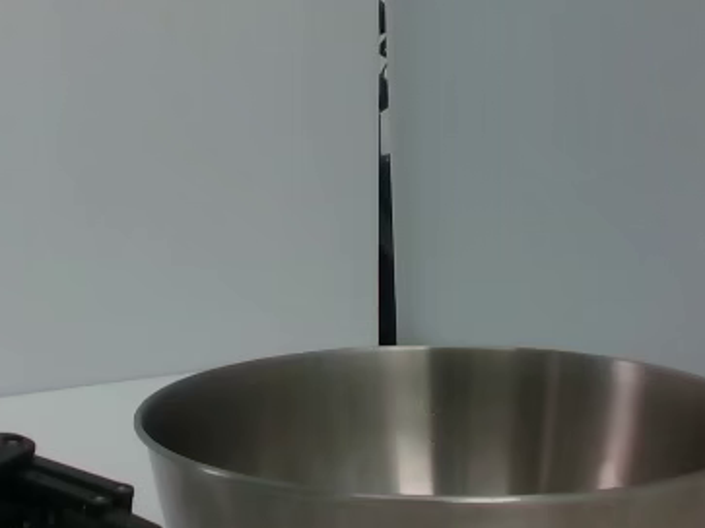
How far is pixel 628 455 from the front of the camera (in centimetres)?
47.1

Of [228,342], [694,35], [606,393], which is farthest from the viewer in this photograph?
[228,342]

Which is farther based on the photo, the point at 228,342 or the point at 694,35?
the point at 228,342

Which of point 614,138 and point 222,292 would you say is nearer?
point 614,138

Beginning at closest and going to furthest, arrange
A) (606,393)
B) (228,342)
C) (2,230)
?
(606,393)
(2,230)
(228,342)

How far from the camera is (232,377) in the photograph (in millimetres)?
499

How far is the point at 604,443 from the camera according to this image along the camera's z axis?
481mm

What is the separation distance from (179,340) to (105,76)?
0.721 feet

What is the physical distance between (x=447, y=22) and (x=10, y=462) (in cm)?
66.8

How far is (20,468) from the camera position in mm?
348

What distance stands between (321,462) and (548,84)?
0.41 m

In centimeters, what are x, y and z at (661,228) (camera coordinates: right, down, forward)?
(19.6, -2.3, 76.5)

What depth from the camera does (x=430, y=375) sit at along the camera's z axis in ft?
1.79

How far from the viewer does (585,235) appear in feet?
2.72

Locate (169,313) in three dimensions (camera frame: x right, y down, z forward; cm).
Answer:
(-14.6, 4.0, 93.7)

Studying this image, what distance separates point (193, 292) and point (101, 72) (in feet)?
0.63

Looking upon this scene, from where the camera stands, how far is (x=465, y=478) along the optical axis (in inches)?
20.59

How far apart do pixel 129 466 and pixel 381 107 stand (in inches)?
17.40

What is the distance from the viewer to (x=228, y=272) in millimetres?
959

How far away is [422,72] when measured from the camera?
3.198 feet

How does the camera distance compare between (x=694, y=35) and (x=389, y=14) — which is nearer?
(x=694, y=35)

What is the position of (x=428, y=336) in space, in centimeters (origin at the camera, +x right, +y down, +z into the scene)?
(6.5, 6.3, 101.9)

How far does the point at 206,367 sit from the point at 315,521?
639 mm
